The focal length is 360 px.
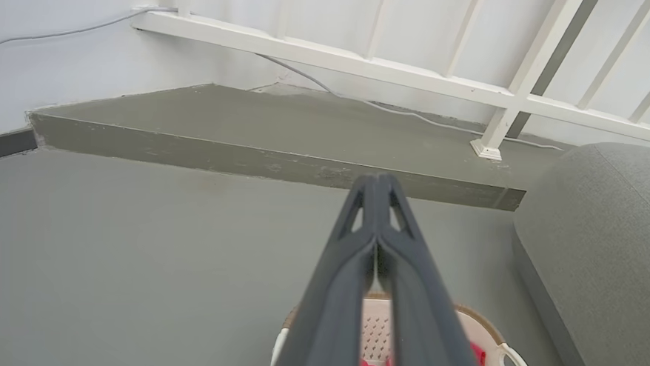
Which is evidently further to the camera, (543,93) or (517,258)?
(543,93)

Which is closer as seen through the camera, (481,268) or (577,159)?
(577,159)

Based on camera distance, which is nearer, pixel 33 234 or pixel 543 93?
pixel 33 234

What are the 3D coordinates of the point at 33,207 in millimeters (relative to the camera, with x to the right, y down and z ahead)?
(-469, 40, 615)

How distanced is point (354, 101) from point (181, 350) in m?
0.72

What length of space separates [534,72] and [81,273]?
95.2cm

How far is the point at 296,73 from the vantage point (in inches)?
39.48

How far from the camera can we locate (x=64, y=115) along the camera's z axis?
27.06 inches

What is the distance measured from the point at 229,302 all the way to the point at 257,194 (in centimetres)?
23.9

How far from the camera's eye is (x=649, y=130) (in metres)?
0.87

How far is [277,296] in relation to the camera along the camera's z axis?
22.94 inches

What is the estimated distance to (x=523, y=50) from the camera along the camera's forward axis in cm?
97.0

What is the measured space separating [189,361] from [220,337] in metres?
0.05

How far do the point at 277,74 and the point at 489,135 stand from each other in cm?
59.9

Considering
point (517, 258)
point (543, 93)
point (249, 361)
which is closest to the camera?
point (249, 361)

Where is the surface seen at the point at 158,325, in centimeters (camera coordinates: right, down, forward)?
(-22.5, 19.3, 51.7)

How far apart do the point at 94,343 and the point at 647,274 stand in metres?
0.70

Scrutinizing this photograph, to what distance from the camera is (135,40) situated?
719 millimetres

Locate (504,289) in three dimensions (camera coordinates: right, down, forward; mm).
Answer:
(348, 208, 677)

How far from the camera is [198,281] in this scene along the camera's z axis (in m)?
0.58

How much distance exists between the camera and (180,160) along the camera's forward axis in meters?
0.75

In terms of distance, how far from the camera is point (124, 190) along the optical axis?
685mm

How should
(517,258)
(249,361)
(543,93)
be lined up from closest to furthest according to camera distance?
(249,361) < (517,258) < (543,93)
